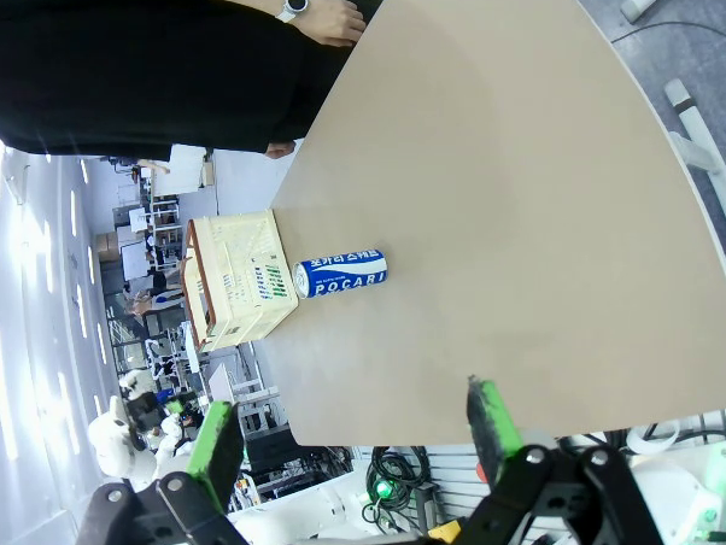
Input: How much distance lies between point (33, 280) and point (314, 247), point to point in inches? Reply in plain English.
Output: Best guess: 165.4 in.
Input: I want to know how far point (376, 458) is from the camera. Answer in inches. Reply in plain English.
Output: I'd say 38.6 in.
Input: Estimate depth: point (495, 535). Answer in inches. Reply in plain English.
Output: Looks like 2.8 in.
Input: Tell me the distance from the viewpoint to point (33, 280). Answer in inches. Reply in plain English.
Output: It's roughly 139.2 in from the lens.
Input: Estimate depth: point (94, 30). Answer in inches. Reply in plain English.
Output: About 19.9 in.
Input: Who is nearer to the camera, point (69, 388) or point (314, 247)? Reply in plain English.
Output: Should be point (314, 247).
